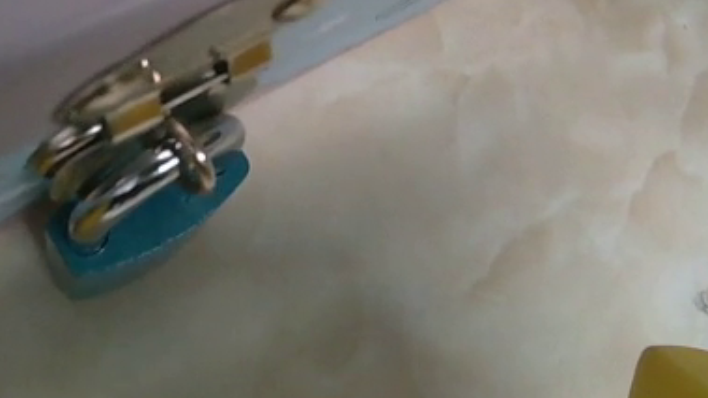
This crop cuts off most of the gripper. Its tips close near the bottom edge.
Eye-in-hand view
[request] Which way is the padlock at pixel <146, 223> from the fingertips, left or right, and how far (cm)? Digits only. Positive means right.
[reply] -2.0
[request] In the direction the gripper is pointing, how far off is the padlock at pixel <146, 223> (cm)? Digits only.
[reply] 0.7
